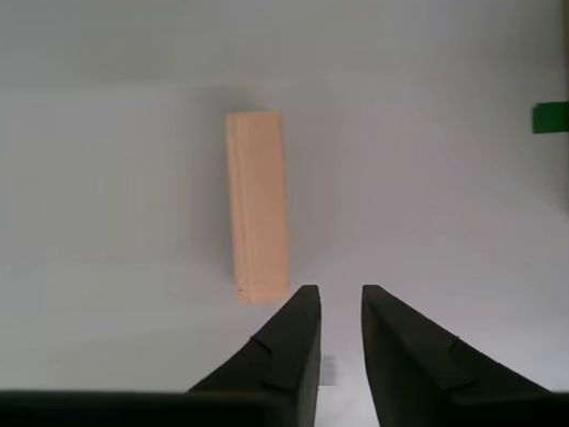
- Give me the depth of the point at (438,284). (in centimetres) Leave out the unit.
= 33.8
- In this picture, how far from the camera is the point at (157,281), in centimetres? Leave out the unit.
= 32.9
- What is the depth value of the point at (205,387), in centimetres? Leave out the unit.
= 5.8
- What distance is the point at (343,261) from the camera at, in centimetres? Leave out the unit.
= 33.6
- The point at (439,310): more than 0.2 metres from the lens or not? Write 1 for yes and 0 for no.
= 1
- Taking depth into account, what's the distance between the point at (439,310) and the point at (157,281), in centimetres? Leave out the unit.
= 22.3
